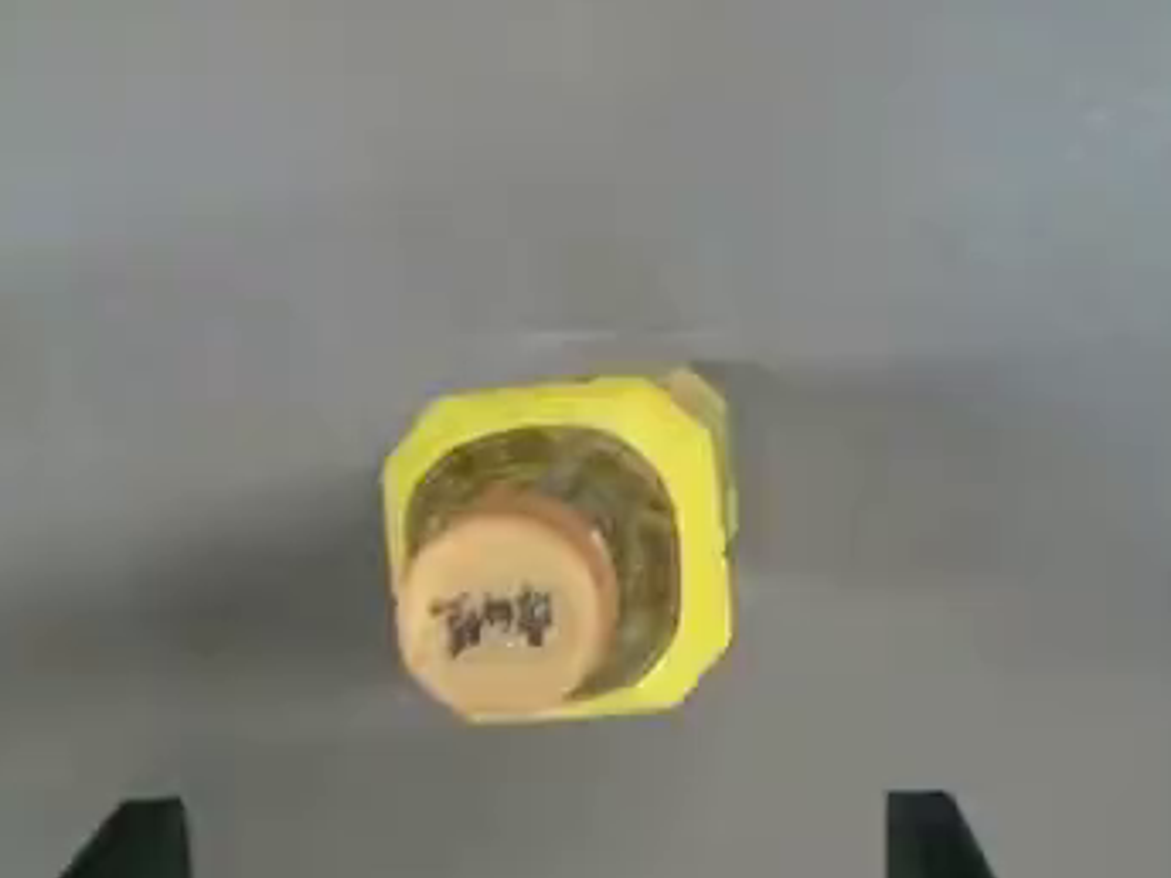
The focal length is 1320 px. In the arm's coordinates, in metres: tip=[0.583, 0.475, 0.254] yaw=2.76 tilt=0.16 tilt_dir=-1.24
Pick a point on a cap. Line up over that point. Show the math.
Cap: at (508, 607)
Spot straight below the gripper: (599, 708)
Offset right in the picture ≈ -0.010 m
Offset up in the picture ≈ 0.020 m
Picture right, in the arm's axes = (cos(yaw), sin(yaw)) = (cos(2.76), sin(2.76)) = (-0.928, 0.372)
Picture up, in the arm's axes = (-sin(yaw), cos(yaw)) = (-0.372, -0.928)
Move = offset right * picture right + offset up * picture up = -0.010 * (-0.928, 0.372) + 0.020 * (-0.372, -0.928) = (0.002, -0.022) m
Goal = tip + move = (0.583, 0.475) + (0.002, -0.022) = (0.585, 0.453) m
Length of the move = sqrt(0.002^2 + (-0.022)^2) = 0.022 m
Lined up before moving (within 0.02 m)? 0.022 >= 0.02, so no
